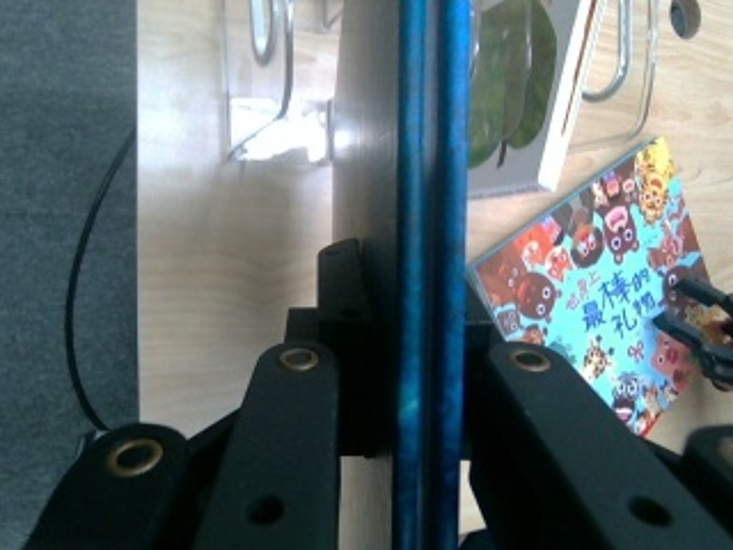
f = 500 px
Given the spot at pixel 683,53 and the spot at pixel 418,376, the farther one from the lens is the spot at pixel 683,53.
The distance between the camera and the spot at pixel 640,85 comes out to 21 inches.
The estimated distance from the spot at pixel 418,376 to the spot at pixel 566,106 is 11 inches.
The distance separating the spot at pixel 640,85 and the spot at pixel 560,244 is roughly 8 inches.
